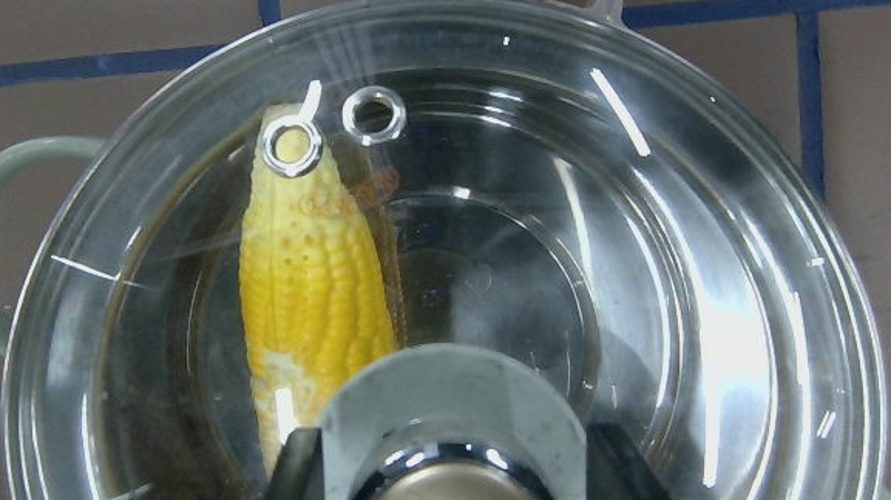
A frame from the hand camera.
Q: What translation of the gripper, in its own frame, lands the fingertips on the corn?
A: left 1.4 inches; up 1.0 inches; forward 1.8 inches
